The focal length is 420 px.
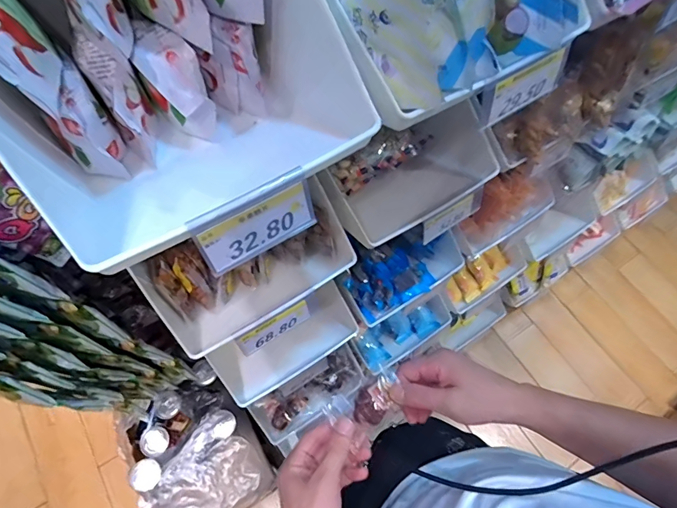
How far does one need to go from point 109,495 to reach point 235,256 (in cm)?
139.9

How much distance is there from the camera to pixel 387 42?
289 mm

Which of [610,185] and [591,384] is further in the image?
[591,384]

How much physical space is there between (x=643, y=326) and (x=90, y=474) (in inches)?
80.00

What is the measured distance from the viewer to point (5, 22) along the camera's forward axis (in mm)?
252

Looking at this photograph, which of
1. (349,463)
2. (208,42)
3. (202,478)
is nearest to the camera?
(208,42)

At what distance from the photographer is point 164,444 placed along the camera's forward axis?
82.1cm

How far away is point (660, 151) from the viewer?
3.659 feet

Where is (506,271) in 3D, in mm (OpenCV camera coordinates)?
(378, 40, 936)

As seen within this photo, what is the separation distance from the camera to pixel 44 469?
4.359 ft

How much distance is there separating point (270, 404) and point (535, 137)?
614 mm

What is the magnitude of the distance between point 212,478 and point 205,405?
135 millimetres

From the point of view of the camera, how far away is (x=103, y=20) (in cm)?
26.6

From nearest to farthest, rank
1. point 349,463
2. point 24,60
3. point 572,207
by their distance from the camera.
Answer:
point 24,60, point 349,463, point 572,207

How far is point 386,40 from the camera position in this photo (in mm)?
289

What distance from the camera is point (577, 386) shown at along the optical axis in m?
1.501

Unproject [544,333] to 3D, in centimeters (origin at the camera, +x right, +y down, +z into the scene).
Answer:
(78.7, 30.5, 159.1)

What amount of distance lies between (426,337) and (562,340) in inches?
38.30

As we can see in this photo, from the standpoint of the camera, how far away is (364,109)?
293mm

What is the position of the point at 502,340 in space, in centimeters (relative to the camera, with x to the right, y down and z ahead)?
(61.4, 32.1, 155.3)

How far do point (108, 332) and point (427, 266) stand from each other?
0.512 m

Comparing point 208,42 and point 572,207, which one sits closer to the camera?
point 208,42

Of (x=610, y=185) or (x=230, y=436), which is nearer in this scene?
(x=230, y=436)
